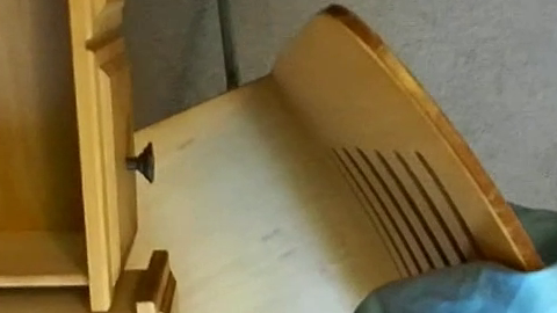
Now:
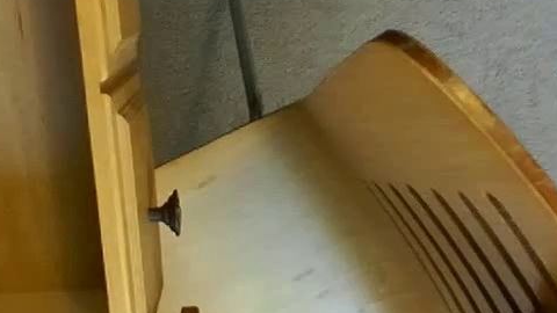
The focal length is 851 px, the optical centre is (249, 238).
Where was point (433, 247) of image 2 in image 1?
[380, 206]
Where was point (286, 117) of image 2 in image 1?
[258, 87]
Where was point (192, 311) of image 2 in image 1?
[161, 254]
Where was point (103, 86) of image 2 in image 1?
[88, 44]
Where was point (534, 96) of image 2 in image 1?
[500, 84]
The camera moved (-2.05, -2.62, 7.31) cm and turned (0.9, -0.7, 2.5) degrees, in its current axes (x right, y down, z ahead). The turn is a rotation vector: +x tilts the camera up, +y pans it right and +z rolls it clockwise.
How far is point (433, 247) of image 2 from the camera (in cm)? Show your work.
In image 1: (380, 206)
Lens distortion: small
With the camera's turn undone = (380, 206) rotated by (-0.9, 0.7, -2.5) degrees = (389, 213)
Disparity in x = 389 − 433 = -44 px
Pixels from centre = 389 − 249 = 140 px
Depth = (focal length × move right − pixels from centre × move ahead) ÷ disparity = (851 × (-2.05) − 140 × 7.31) ÷ (-44) = (-1744.55 − 1023.4) ÷ (-44) = -2767.95 ÷ (-44) = 62.9 cm
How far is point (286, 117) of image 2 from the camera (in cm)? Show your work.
In image 1: (258, 87)
Lens distortion: small
With the camera's turn undone = (258, 87) rotated by (-0.9, 0.7, -2.5) degrees = (262, 100)
Disparity in x = 262 − 286 = -24 px
Pixels from centre = 262 − 249 = 13 px
Depth = (focal length × move right − pixels from centre × move ahead) ÷ disparity = (851 × (-2.05) − 13 × 7.31) ÷ (-24) = (-1744.55 − 95.03) ÷ (-24) = -1839.58 ÷ (-24) = 76.6 cm
